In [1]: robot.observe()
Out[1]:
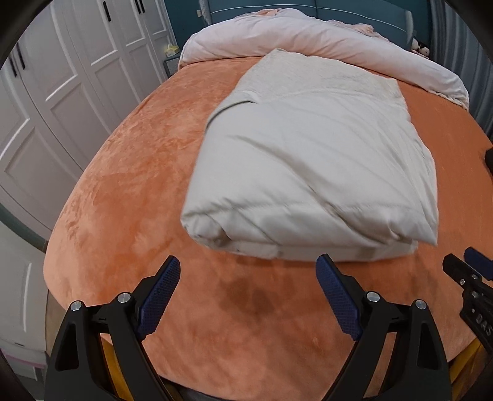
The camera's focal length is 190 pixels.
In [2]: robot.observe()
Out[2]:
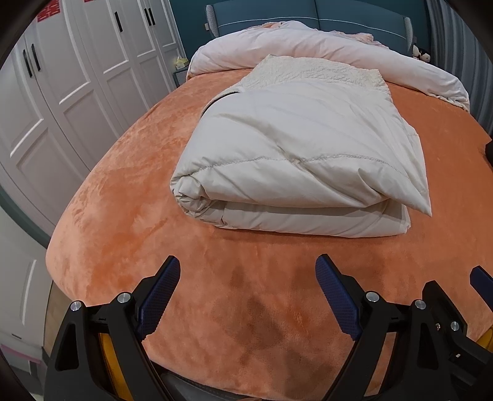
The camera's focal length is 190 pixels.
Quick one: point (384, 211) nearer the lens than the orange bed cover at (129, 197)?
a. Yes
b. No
a
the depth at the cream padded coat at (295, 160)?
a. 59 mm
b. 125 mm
b
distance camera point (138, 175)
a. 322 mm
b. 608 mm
a
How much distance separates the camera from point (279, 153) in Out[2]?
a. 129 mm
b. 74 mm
a
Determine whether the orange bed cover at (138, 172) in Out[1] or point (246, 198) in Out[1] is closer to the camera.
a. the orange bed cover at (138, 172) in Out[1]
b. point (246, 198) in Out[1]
b
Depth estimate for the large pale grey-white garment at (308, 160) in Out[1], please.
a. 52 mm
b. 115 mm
b
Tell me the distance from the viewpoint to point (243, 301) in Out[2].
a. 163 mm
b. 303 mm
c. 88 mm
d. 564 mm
a
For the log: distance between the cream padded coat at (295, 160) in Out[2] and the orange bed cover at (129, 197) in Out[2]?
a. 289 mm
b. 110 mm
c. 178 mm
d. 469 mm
a
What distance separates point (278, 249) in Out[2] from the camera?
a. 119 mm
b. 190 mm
b
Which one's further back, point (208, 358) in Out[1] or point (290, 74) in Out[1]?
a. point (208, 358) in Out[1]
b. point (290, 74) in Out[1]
b
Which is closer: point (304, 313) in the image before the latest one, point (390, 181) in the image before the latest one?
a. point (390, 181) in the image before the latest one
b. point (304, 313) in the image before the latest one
a
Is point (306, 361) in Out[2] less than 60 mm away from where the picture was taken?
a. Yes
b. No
b
